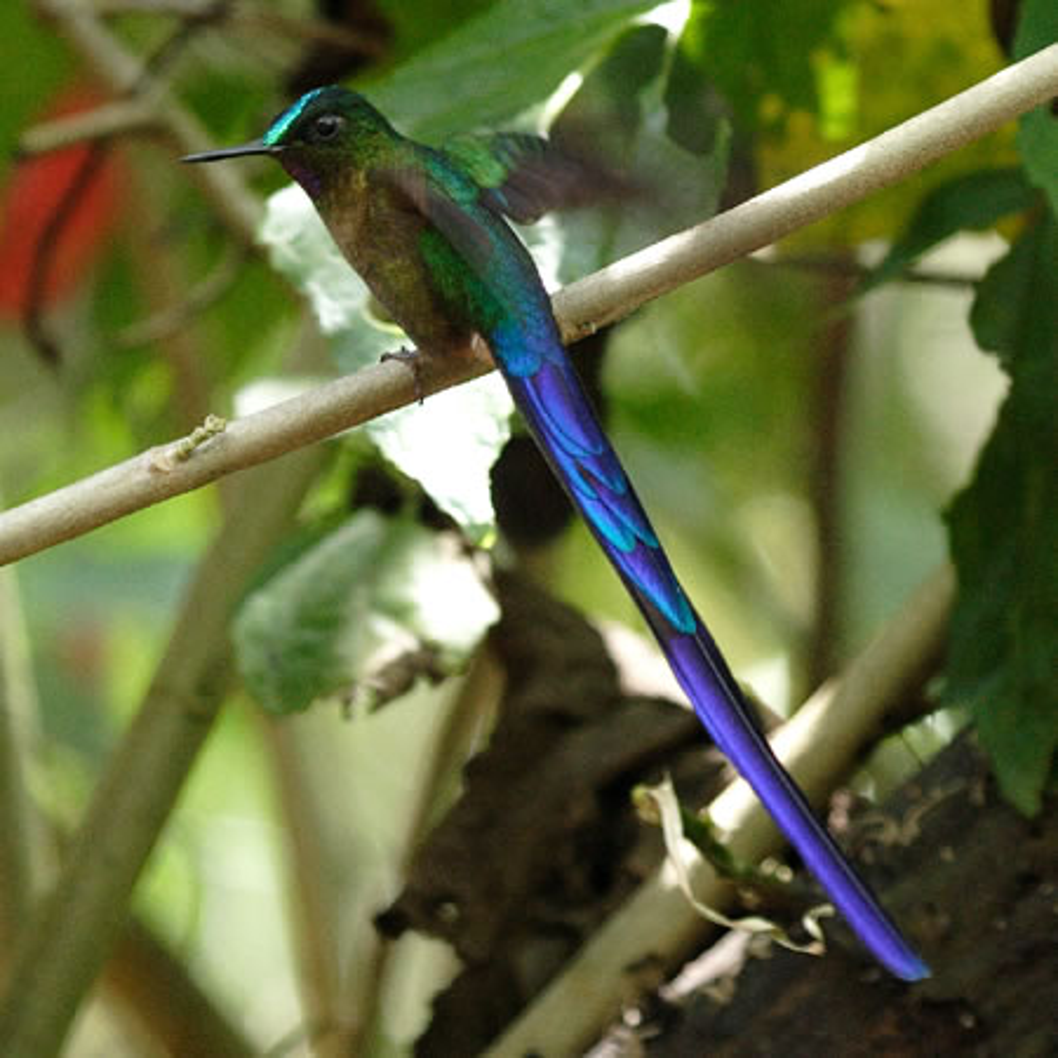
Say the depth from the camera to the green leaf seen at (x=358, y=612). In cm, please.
56.3 cm.
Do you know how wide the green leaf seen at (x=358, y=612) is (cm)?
2.6 cm.
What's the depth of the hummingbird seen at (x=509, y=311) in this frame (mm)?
485 mm.
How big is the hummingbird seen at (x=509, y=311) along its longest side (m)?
0.172 m.
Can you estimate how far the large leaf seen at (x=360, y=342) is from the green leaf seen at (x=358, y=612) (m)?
0.070 m.
